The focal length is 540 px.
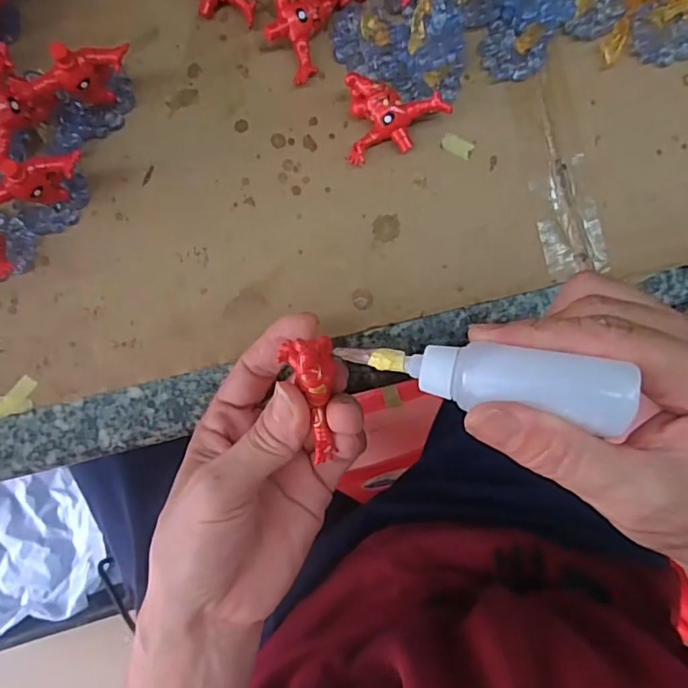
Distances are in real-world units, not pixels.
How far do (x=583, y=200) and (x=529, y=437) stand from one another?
15.3 cm

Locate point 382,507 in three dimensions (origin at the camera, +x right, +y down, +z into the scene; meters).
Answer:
(0.027, 0.118, 0.396)

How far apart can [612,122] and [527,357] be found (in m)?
0.163

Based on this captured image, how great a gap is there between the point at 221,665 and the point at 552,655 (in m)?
0.141

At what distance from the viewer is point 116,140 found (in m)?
0.263

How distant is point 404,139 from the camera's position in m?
0.256

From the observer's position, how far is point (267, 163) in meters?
0.264

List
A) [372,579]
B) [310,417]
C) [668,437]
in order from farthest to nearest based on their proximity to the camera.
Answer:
[372,579] → [310,417] → [668,437]

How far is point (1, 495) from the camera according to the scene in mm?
841

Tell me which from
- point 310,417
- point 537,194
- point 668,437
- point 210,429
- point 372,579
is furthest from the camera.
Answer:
point 372,579

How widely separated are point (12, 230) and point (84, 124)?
63mm

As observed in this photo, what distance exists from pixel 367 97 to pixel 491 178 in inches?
2.79

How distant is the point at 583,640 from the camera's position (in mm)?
255

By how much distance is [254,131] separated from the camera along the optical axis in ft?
0.864

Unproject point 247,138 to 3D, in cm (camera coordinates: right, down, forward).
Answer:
(-4.8, -10.2, 26.4)

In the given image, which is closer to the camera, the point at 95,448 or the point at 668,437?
the point at 668,437

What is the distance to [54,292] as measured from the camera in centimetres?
26.4

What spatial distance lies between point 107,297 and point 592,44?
0.873 ft

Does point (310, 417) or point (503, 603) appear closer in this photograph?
point (310, 417)

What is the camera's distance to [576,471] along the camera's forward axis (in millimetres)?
167

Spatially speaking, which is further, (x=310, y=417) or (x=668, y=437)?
(x=310, y=417)

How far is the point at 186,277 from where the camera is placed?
266 millimetres

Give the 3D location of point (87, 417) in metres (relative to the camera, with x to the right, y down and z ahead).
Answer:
(-0.131, 0.037, 0.270)
